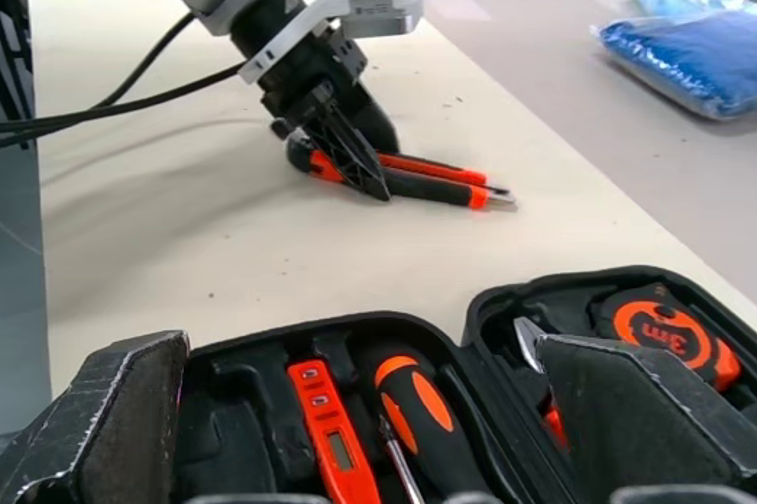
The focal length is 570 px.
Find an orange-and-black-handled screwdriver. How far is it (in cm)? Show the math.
Location: (424, 422)
Endpoints: (396, 435), (451, 409)
Size in the image = √((451 - 396)² + (435 - 409)²) = 61 px
Real size ≈ 2.5 cm
Depth = focal length · real size / size in the image = 570 · 2.5 / 61 = 23.4 cm
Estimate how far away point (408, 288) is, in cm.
30.4
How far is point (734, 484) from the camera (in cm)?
5.8
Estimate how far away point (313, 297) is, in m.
0.296
